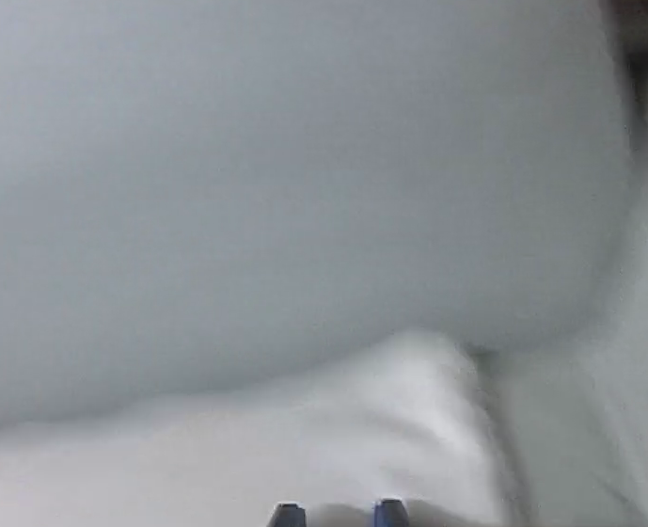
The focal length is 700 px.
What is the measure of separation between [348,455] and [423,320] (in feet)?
0.24

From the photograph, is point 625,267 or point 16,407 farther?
point 16,407

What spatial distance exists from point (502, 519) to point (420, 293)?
0.11m

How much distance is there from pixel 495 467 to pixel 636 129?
145mm

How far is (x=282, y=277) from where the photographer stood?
9.67 inches

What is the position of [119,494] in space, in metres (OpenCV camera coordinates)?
(-0.056, 0.061, 0.177)

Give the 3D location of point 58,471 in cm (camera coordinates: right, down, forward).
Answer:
(-8.0, 6.0, 19.2)

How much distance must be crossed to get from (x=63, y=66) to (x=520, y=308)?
0.623 feet

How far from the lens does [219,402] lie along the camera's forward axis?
204mm

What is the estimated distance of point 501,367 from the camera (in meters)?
0.19

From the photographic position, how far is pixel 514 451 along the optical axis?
16.3cm

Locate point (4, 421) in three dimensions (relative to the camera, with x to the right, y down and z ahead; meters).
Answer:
(-0.129, 0.060, 0.256)

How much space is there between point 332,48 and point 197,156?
0.201 feet

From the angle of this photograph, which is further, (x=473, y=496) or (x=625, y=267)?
(x=625, y=267)

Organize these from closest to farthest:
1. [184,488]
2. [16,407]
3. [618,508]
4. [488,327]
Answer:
[618,508], [184,488], [488,327], [16,407]

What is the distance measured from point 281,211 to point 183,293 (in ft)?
0.15

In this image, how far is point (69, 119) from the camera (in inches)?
9.98

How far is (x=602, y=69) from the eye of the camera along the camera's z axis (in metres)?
0.23

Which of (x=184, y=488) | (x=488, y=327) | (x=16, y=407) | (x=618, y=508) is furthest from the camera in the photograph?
(x=16, y=407)

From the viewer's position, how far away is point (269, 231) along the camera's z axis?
0.806 feet

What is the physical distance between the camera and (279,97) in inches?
9.52

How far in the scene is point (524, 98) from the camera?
231 millimetres
